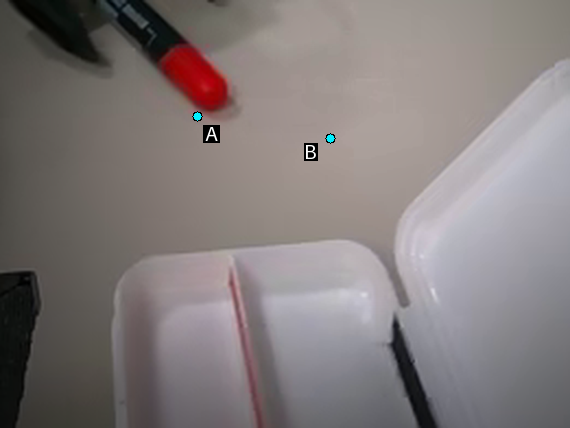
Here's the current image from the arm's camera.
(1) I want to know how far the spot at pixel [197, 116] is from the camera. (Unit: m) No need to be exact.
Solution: Maybe 0.35 m.
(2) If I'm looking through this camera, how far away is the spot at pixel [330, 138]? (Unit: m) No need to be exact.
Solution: Depth: 0.35 m.
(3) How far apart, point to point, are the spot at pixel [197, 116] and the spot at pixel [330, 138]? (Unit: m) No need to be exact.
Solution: Roughly 0.06 m.
